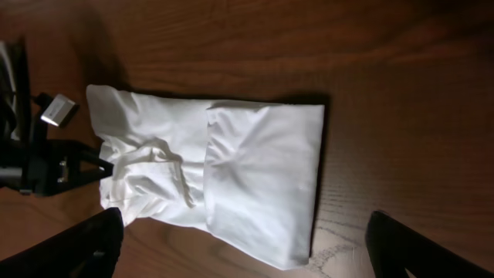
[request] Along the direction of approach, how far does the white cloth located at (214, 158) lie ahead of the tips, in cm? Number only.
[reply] 20.4
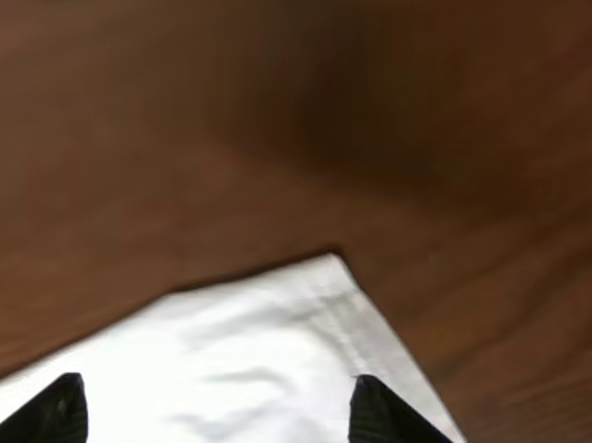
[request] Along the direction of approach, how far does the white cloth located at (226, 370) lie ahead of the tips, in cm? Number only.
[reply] 10.8
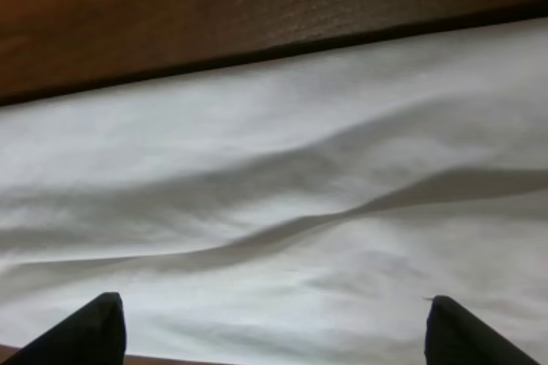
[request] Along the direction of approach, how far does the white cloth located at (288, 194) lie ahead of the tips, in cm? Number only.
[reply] 9.7
